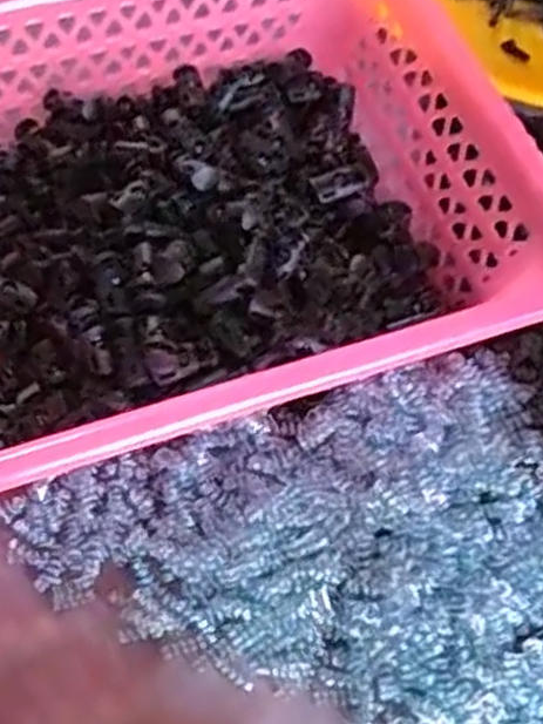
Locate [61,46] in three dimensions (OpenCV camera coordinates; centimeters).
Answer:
(-9.7, -14.4, 40.2)

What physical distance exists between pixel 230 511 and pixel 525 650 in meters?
0.123

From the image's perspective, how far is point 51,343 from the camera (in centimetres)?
36.0

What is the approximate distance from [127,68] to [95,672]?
278 millimetres

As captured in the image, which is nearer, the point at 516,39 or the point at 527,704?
the point at 527,704

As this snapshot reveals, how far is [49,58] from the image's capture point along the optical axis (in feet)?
1.324

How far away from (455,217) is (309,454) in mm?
132

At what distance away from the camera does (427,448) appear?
1.233 ft

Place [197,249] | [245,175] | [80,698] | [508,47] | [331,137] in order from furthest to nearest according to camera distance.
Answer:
[508,47] → [331,137] → [245,175] → [197,249] → [80,698]

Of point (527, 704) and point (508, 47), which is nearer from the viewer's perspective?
point (527, 704)

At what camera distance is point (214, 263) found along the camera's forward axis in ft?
1.158

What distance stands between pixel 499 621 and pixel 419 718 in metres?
0.047

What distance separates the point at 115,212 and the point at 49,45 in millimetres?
97

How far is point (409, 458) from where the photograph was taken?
1.221 ft

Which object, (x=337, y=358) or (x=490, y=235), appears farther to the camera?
(x=490, y=235)

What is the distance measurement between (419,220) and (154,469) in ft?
0.579

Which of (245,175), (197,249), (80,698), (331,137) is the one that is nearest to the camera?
(80,698)

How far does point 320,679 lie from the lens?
0.343 metres

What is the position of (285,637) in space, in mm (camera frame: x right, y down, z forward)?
(4, 106, 343)

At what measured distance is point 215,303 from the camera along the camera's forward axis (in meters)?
0.346

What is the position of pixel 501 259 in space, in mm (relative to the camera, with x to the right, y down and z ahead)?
(97, -44, 400)

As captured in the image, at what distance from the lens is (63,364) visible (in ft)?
1.172

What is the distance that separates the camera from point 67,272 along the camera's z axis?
36.7 cm
